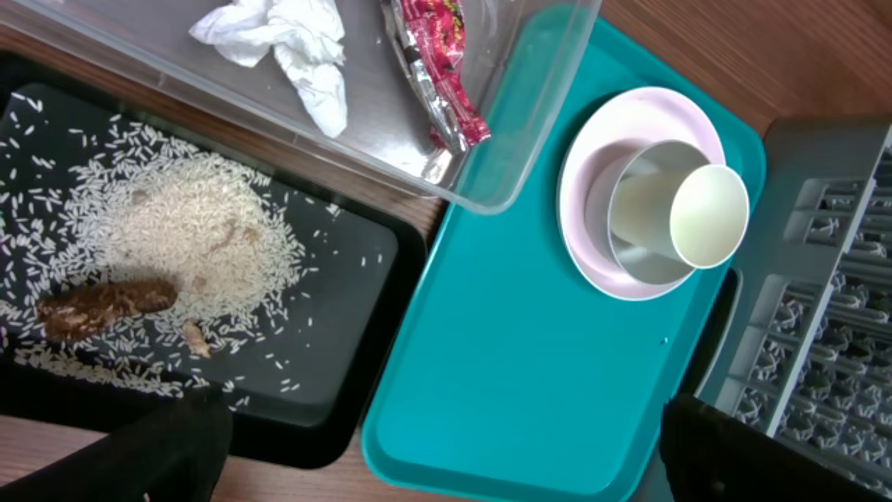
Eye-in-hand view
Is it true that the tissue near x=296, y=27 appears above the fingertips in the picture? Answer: yes
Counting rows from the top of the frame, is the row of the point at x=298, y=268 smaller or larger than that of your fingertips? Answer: smaller
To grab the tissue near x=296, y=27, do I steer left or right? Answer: left
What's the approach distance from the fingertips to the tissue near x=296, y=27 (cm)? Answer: 20.4 cm
